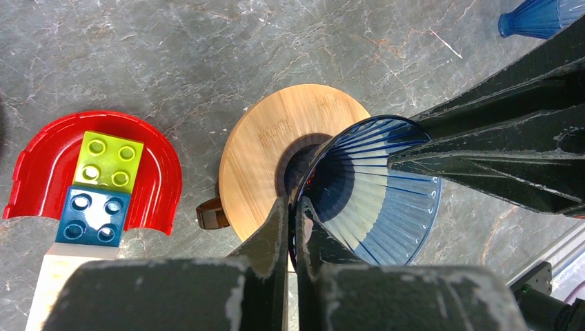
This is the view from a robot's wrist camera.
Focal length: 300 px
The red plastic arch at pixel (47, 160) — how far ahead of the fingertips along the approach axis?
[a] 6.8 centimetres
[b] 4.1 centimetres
b
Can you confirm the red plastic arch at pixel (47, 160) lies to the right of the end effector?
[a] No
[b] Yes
a
